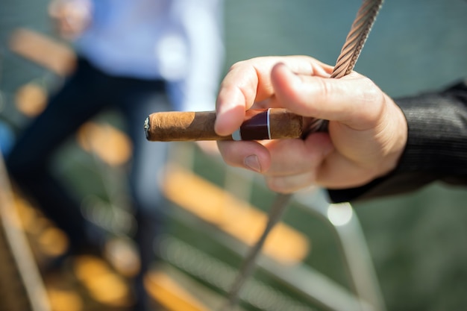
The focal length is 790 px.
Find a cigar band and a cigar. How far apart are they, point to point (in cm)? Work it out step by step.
Cigar band: pixel (254, 128), depth: about 53.8 cm
Cigar: pixel (207, 120), depth: about 53.8 cm
Difference in the image plane: about 3.3 cm
Depth difference = 53.8 - 53.8 = 0.0 cm
Straight-line distance = sqrt(difference in the image plane^2 + depth difference^2) = sqrt(3.3^2 + 0.0^2) = 3.3 cm
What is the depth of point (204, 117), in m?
0.539
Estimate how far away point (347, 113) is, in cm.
51.8
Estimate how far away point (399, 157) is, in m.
0.638
